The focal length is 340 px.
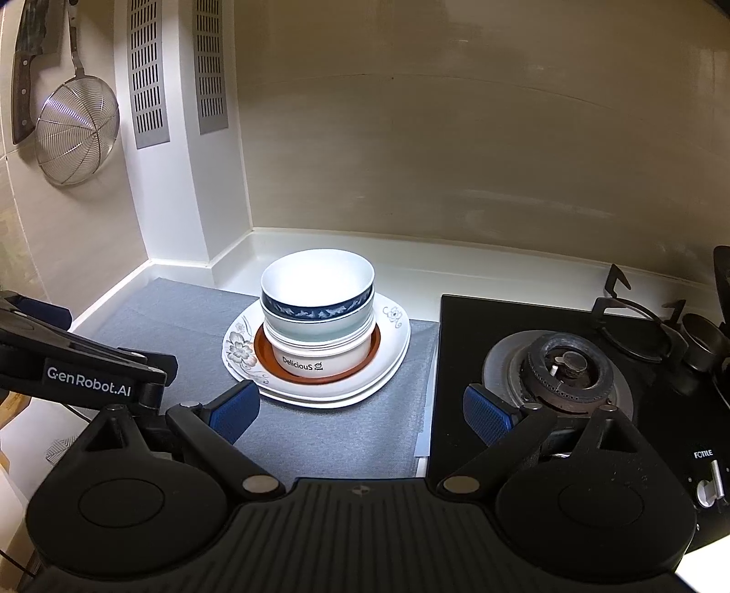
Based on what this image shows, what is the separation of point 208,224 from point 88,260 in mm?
210

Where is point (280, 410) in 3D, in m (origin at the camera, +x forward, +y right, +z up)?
(0.336, -0.085, -0.108)

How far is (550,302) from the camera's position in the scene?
1.639 ft

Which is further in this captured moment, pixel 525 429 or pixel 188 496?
pixel 525 429

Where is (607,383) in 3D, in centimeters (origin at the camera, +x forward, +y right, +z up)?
(30.1, 27.1, -8.5)

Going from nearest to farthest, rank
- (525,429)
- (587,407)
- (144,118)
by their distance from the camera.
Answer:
(525,429)
(587,407)
(144,118)

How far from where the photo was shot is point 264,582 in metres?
0.033

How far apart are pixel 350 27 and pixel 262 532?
1.908 feet

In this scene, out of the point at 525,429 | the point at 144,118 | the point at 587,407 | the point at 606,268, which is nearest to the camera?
the point at 525,429

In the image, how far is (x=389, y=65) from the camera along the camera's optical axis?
1.382 feet

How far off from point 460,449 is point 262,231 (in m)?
0.512

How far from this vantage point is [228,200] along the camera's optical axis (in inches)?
21.08

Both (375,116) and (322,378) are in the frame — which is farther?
(375,116)

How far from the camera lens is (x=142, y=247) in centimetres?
51.3

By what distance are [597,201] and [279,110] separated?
55.5cm

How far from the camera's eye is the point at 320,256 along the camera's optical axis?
39.3 cm

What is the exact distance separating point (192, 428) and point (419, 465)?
9.80 inches

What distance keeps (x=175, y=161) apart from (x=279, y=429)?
15.93 inches

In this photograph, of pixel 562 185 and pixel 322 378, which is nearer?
pixel 322 378

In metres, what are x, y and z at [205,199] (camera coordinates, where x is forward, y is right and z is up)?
(0.476, -0.246, 0.169)

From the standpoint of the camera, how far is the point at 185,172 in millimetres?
430

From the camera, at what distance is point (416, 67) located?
16.37 inches

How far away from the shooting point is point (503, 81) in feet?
1.305
